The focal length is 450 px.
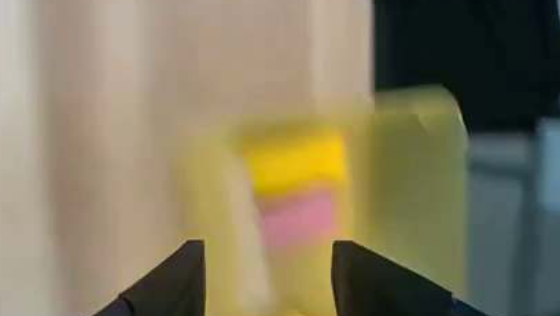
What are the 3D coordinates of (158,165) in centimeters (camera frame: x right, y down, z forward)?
(-5.6, 0.3, 20.0)

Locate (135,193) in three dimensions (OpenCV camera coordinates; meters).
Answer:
(-0.066, 0.016, 0.195)

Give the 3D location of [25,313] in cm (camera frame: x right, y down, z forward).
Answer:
(-10.8, 6.6, 17.2)

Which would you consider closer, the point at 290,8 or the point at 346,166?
the point at 290,8

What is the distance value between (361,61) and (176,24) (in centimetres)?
11.1

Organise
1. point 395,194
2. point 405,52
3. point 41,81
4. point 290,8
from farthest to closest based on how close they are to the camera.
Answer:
point 405,52 > point 395,194 > point 290,8 > point 41,81

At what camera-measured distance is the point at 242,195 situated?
0.217 metres

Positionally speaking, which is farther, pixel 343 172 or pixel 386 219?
pixel 386 219

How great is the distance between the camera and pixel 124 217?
0.634 feet

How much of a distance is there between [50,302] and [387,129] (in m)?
0.192

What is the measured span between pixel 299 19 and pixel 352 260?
172 mm

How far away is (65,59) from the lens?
17.5 cm

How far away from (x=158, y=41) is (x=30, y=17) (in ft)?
0.173

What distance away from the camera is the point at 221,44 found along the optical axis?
214mm

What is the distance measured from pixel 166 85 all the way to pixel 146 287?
14.0 centimetres

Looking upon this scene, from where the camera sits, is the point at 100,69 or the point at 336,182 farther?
the point at 336,182

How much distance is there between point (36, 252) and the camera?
173 mm

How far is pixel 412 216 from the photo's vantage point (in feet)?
0.802

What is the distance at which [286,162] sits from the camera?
8.76 inches

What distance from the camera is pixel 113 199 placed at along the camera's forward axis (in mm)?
190

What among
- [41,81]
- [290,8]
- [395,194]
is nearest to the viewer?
[41,81]

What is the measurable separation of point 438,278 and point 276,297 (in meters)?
0.085

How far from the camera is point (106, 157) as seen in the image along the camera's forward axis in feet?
0.614
